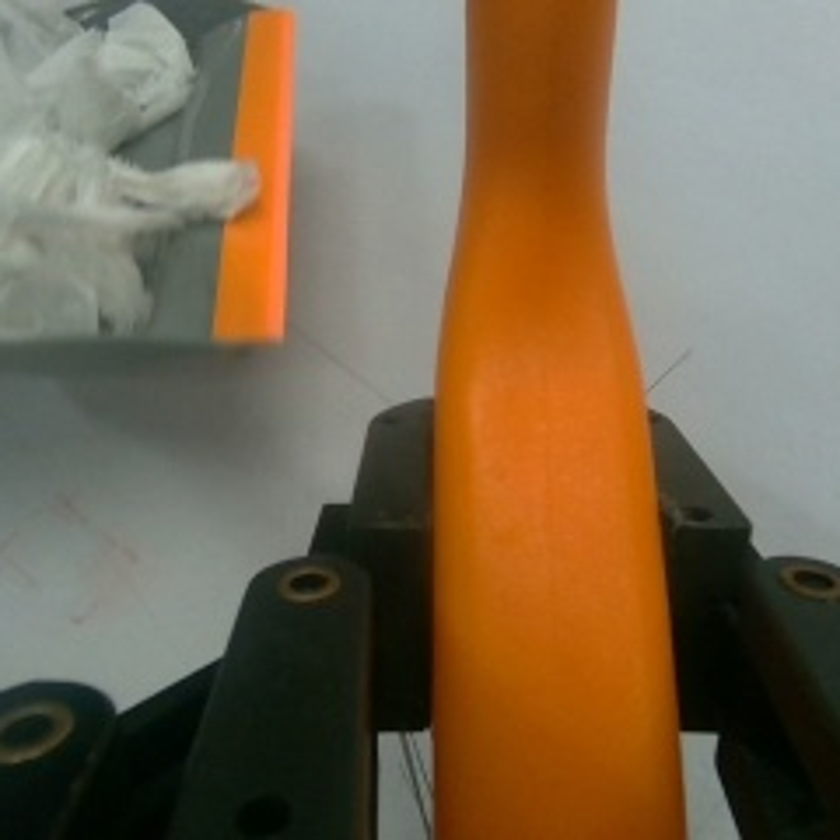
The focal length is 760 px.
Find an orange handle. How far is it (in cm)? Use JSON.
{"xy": [554, 659], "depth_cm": 7.0}
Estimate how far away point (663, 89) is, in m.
0.31
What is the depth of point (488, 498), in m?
0.08
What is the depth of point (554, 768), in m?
0.07
